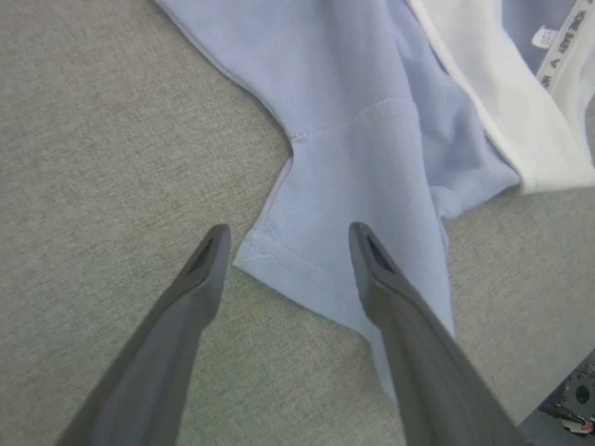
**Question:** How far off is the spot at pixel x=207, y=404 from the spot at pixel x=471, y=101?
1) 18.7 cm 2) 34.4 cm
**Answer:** 1

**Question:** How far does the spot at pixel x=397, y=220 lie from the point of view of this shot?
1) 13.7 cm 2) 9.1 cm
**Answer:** 1

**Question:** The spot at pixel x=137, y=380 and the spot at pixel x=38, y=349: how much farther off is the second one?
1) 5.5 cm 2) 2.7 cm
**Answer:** 1

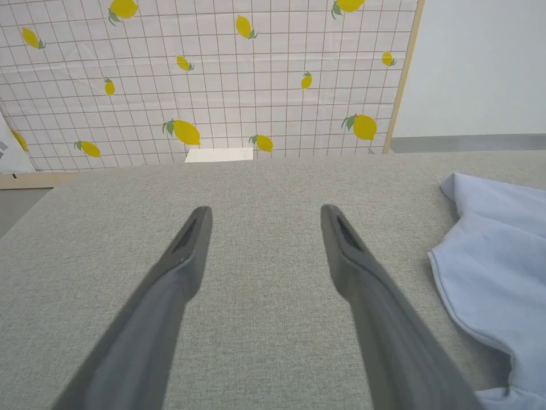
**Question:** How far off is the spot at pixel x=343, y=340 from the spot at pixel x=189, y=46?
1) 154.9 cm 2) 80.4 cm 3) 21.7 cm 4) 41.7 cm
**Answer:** 2

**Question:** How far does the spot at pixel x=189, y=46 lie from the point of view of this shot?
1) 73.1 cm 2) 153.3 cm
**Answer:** 1

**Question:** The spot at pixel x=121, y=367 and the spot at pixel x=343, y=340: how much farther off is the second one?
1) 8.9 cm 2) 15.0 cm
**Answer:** 2

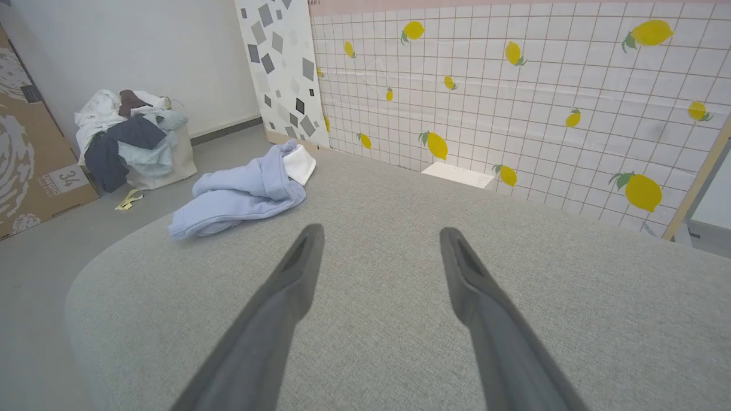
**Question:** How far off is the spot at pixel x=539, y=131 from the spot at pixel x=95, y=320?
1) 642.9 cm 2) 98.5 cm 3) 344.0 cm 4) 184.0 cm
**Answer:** 2

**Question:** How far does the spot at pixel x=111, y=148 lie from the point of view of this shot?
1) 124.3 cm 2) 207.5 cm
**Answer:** 1

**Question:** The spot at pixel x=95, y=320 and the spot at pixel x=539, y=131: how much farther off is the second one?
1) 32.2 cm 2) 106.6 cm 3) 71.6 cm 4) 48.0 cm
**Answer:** 4

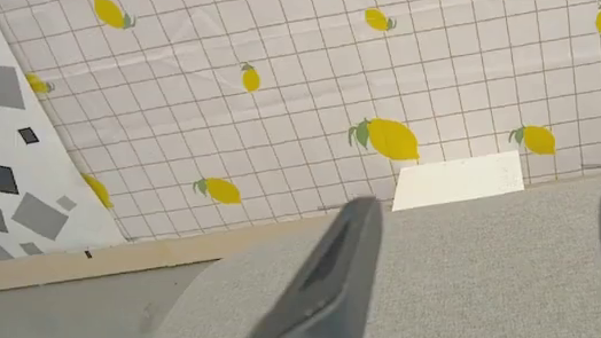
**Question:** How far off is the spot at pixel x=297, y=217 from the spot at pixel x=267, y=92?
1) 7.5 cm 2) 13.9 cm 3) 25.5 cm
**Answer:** 3

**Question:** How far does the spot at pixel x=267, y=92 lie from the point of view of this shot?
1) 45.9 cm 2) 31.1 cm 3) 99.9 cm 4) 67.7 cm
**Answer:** 3

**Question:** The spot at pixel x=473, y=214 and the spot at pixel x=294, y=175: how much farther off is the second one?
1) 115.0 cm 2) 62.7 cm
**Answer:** 2

